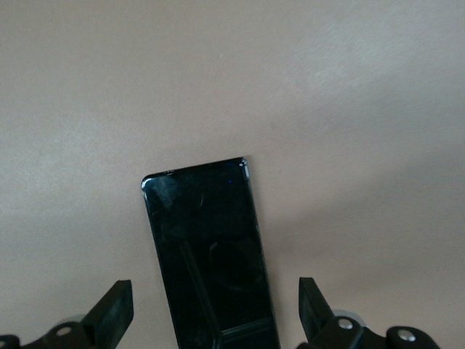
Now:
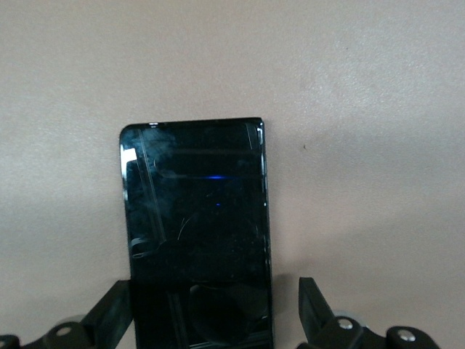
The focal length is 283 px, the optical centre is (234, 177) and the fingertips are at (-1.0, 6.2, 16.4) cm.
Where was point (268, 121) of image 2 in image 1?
[250, 156]
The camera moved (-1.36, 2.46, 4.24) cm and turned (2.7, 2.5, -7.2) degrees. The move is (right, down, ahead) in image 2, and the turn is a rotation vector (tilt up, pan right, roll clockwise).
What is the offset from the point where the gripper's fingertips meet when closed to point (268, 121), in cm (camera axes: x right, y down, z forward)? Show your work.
Match in image 1: (250, 156)
Lens distortion: small
Without the rotation = (250, 156) rotated by (-2.7, -2.5, 7.2) degrees = (239, 171)
Parallax in y = 171 - 121 = 50 px
Pixels from centre = 171 - 177 = -6 px
Depth = (focal length * move down - pixels from centre * move ahead) / parallax = (283 * 2.46 - (-6) * 4.24) / 50 = (696.18 - (-25.44)) / 50 = 721.62 / 50 = 14.4 cm
Right of the camera = (x - centre x) * depth / focal length = (268 - 234) * 14.4 / 283 = 1.7 cm
Down from the camera = (y - centre y) * depth / focal length = (121 - 177) * 14.4 / 283 = -2.8 cm
Offset = (right, down, depth) - fingertips = (1.7, -2.8, 14.4) - (-1.0, 6.2, 16.4) = (2.7, -9.0, -2.0) cm
Between the fingers? no
